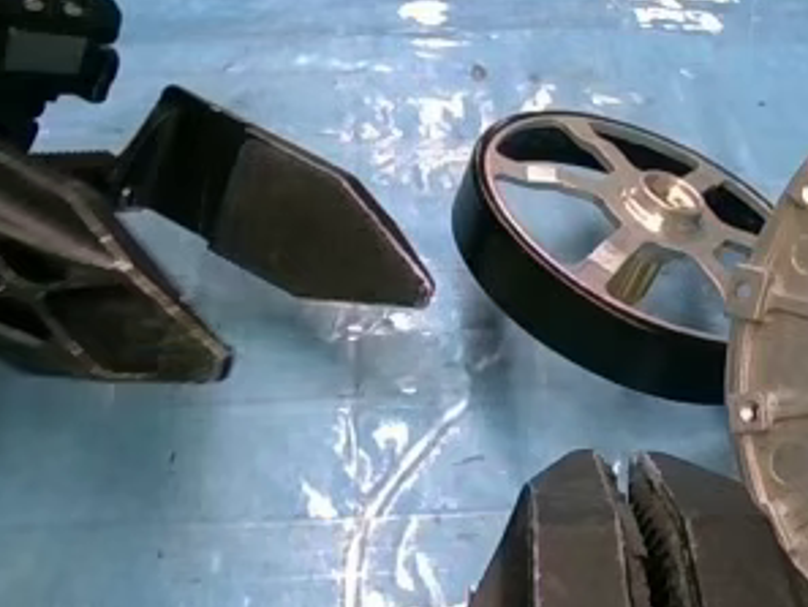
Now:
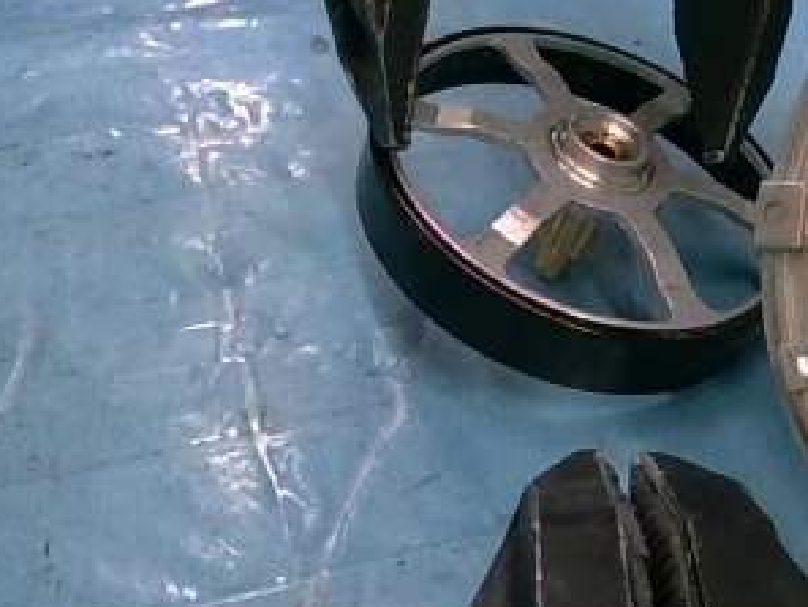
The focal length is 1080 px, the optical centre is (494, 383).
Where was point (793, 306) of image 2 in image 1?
[747, 365]
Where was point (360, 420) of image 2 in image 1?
[433, 401]
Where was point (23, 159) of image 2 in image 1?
hidden
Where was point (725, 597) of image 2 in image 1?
on the gripper
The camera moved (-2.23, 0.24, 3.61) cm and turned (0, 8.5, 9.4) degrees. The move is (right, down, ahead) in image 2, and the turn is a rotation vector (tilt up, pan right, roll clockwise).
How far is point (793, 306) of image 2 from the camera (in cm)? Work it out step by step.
Match in image 1: (747, 365)
Lens distortion: small
Corrected for the turn = (747, 365) rotated by (0, -8.5, -9.4) degrees = (577, 338)
Disparity in x = 577 − 793 = -216 px
Pixels from centre = 577 − 494 = 83 px
Depth = (focal length × move right − pixels from centre × move ahead) ÷ disparity = (1080 × (-2.23) − 83 × 3.61) ÷ (-216) = (-2408.4 − 299.63) ÷ (-216) = -2708.03 ÷ (-216) = 12.5 cm
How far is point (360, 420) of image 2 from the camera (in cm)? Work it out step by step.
Match in image 1: (433, 401)
Lens distortion: small
Corrected for the turn = (433, 401) rotated by (0, -8.5, -9.4) degrees = (274, 425)
Disparity in x = 274 − 360 = -86 px
Pixels from centre = 274 − 494 = -220 px
Depth = (focal length × move right − pixels from centre × move ahead) ÷ disparity = (1080 × (-2.23) − (-220) × 3.61) ÷ (-86) = (-2408.4 − (-794.2)) ÷ (-86) = -1614.2 ÷ (-86) = 18.8 cm
